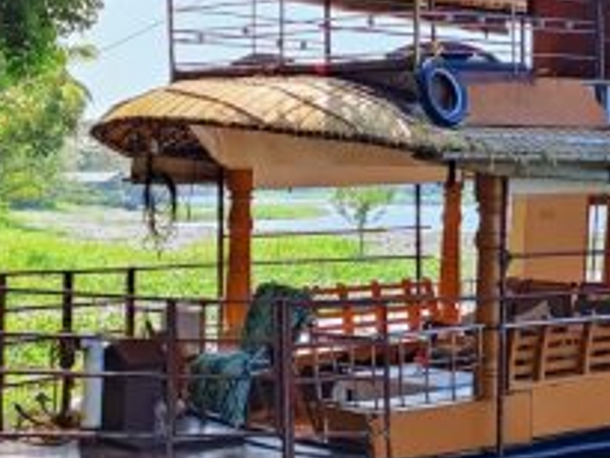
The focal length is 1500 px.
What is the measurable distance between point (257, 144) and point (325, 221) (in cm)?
6565

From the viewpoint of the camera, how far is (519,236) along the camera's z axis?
12.2 m

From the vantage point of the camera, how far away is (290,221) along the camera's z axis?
2927 inches

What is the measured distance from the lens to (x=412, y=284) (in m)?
11.3

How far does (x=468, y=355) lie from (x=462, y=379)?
0.42 metres

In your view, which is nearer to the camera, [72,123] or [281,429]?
[281,429]

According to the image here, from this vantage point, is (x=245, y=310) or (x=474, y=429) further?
(x=245, y=310)

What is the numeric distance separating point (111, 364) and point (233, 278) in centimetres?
193

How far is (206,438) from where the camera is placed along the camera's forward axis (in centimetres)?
810

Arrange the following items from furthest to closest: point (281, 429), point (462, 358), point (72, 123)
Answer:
point (72, 123)
point (462, 358)
point (281, 429)

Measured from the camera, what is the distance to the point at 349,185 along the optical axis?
1025 cm

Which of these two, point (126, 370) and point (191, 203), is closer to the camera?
point (126, 370)

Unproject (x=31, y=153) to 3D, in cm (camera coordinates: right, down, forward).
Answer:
(-620, -171, 3587)

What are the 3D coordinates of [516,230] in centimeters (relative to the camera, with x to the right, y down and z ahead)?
(173, 1, 1225)

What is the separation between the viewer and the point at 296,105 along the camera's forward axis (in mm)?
8265

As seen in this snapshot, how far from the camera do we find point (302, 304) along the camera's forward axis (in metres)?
7.72

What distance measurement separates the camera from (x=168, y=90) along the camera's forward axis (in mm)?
9219

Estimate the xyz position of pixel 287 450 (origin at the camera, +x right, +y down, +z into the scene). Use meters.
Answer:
(-0.09, 1.15, 7.84)

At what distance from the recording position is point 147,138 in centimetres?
999

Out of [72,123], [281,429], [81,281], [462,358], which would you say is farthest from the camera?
[72,123]

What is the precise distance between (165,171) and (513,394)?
3046 millimetres

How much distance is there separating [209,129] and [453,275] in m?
3.02

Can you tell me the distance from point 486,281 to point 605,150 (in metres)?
1.04
